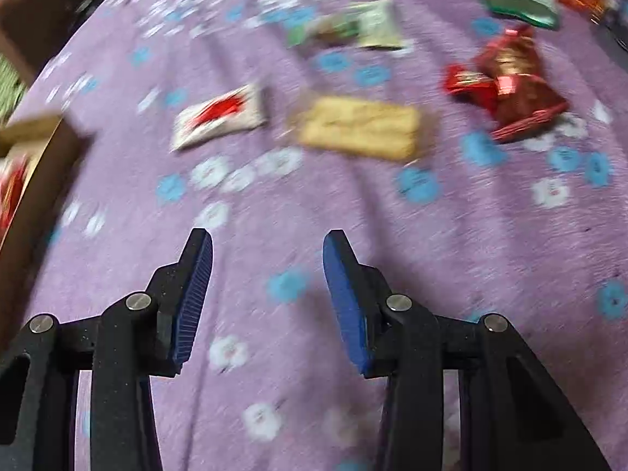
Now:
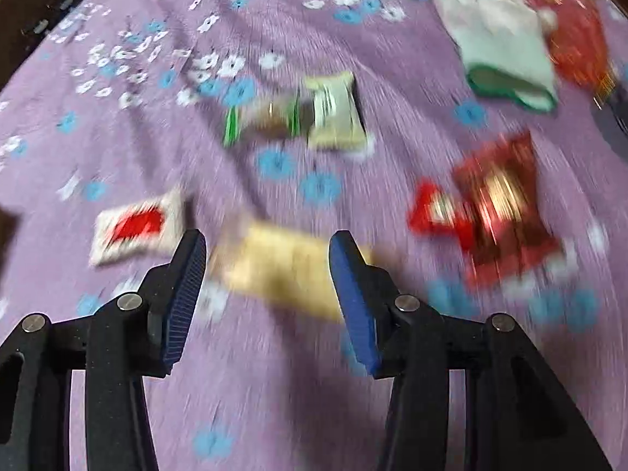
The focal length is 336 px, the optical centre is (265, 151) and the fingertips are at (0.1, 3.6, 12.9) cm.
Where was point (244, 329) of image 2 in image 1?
[317, 177]
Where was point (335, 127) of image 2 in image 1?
[380, 34]
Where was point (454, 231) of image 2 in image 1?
[479, 93]
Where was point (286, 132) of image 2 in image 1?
[341, 39]
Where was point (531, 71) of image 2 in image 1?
out of view
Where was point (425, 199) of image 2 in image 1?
[455, 74]
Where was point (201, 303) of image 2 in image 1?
[277, 164]
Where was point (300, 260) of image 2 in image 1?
[360, 115]
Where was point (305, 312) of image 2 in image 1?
[366, 155]
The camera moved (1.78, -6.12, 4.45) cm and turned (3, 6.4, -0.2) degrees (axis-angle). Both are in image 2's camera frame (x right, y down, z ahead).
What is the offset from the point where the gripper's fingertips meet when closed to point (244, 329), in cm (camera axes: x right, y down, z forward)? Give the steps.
In image 1: (317, 177)
Lens distortion: too large to triangulate
Depth by eye ≈ 14.5 cm
Right of the camera ≈ -1.0 cm
Down from the camera ≈ 8.6 cm
From the fingertips = (right, down, depth) − fingertips = (-1.0, 8.6, 14.5) − (0.1, 3.6, 12.9) = (-1.1, 5.0, 1.6) cm
Between the fingers? no
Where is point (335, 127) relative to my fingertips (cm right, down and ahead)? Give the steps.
In image 1: (380, 34)
Lens distortion: too large to triangulate
Depth by eye ≈ 19.5 cm
Right of the camera = (x − centre x) × depth ÷ focal length = (335 − 265) × 19.5 ÷ 336 = 4.1 cm
Down from the camera = (y − centre y) × depth ÷ focal length = (127 − 151) × 19.5 ÷ 336 = -1.4 cm
From the fingertips = (right, down, depth) − fingertips = (4.1, -1.4, 19.5) − (0.1, 3.6, 12.9) = (4.0, -5.0, 6.6) cm
Between the fingers? no
